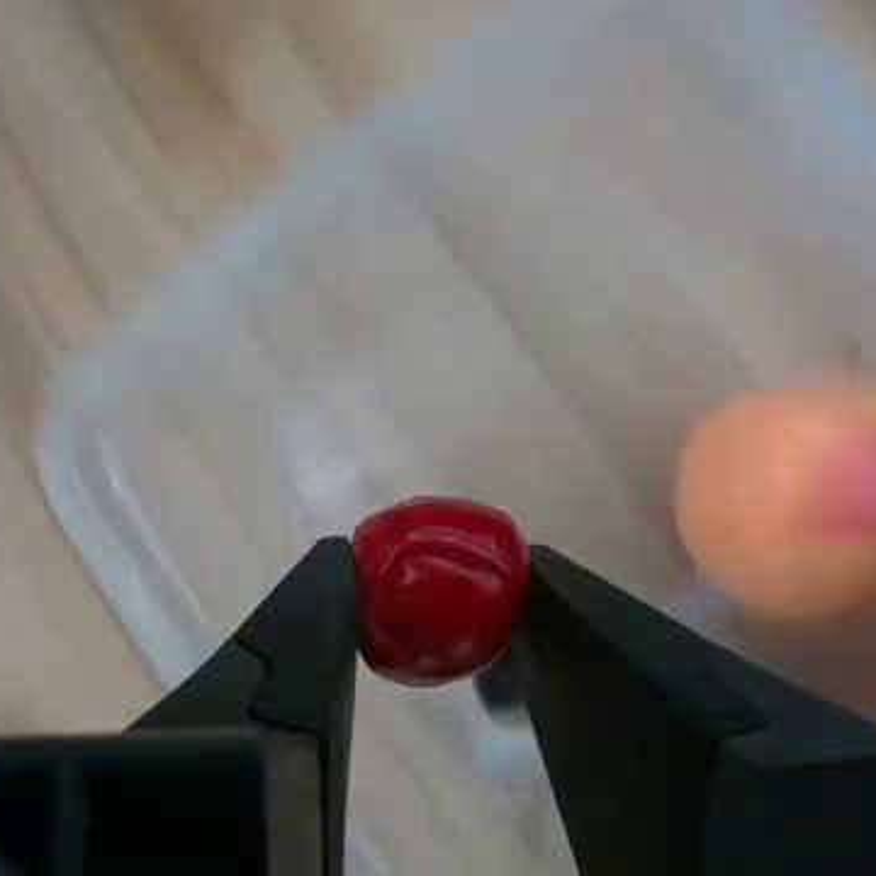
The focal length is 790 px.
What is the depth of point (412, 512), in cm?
10.6
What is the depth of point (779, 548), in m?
0.164
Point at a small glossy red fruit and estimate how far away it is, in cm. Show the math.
Position in the image: (439, 546)
Endpoints: (440, 497), (440, 682)
Apparent size = 682 - 497 = 185 px
Physical size ~ 2.4 cm
Depth = focal length * physical size / apparent size = 790 * 2.4 / 185 = 10.2 cm
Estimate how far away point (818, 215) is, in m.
0.210
